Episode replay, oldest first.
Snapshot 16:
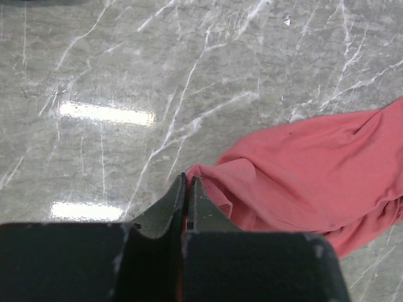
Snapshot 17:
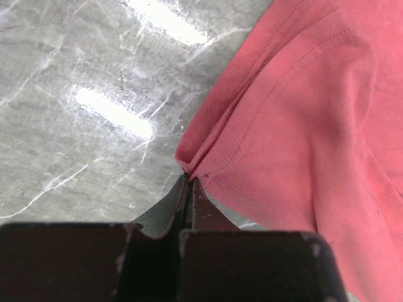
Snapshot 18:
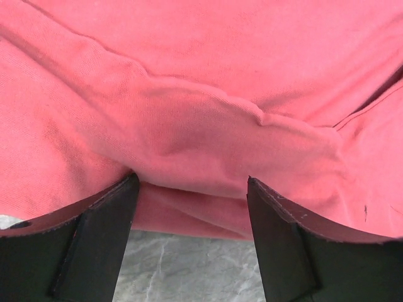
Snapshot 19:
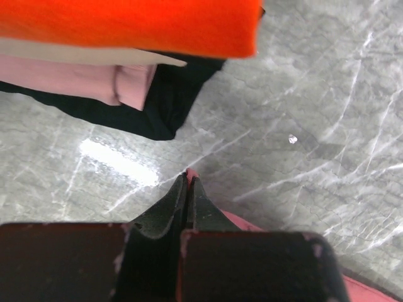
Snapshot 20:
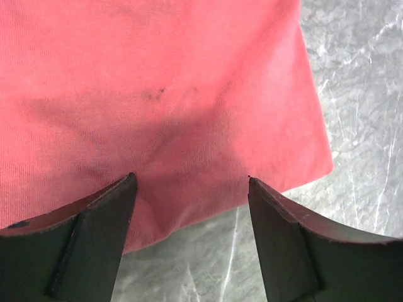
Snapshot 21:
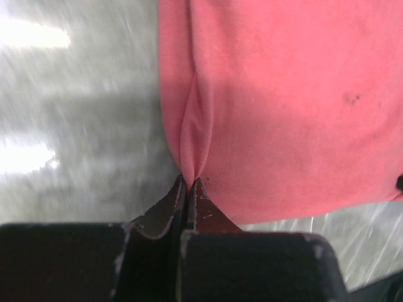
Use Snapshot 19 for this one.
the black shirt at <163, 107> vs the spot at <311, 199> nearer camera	The black shirt at <163, 107>.
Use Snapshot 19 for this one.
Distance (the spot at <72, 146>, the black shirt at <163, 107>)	8.2cm.
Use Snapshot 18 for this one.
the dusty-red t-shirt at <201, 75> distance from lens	15.6cm.
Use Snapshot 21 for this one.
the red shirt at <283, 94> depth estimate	16.4cm.
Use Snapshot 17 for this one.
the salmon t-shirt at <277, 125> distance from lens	17.9cm.
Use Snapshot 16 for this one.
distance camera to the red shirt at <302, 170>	31.0cm.
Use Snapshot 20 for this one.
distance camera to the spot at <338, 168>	25.7cm.
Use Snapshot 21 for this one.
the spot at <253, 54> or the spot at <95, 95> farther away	The spot at <253, 54>.
